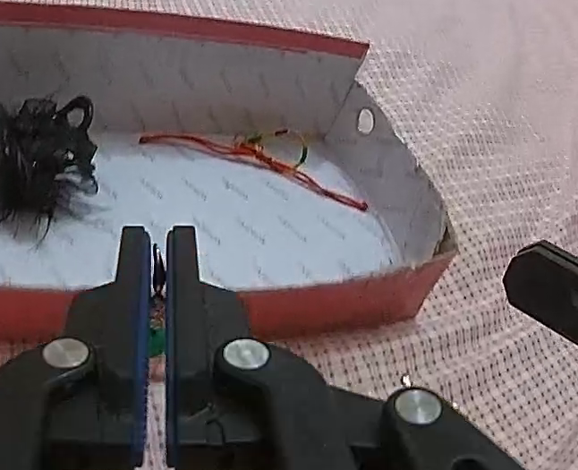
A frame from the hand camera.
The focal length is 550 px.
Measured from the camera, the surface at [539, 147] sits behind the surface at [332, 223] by 14.0 cm.
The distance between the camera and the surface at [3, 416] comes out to 6.3 cm.
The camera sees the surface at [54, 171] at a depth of 26.8 cm.
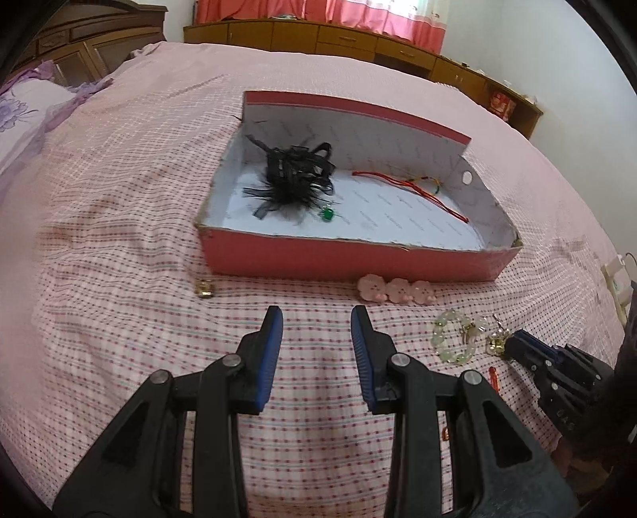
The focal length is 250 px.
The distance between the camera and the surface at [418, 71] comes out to 168.6 cm.
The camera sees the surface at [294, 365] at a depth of 13.0 cm.
